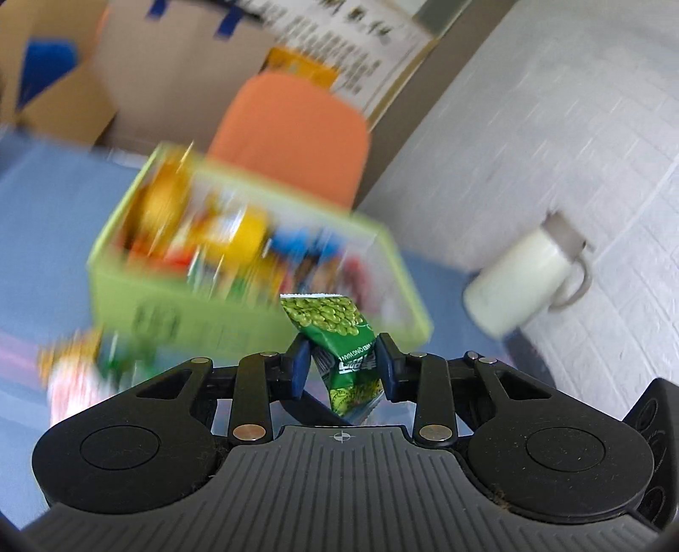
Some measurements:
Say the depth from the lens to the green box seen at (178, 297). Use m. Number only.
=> 0.183
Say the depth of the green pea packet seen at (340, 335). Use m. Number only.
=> 0.133
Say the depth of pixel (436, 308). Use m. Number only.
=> 0.521
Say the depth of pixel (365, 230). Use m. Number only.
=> 0.382
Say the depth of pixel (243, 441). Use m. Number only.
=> 0.058
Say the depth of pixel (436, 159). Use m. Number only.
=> 0.950
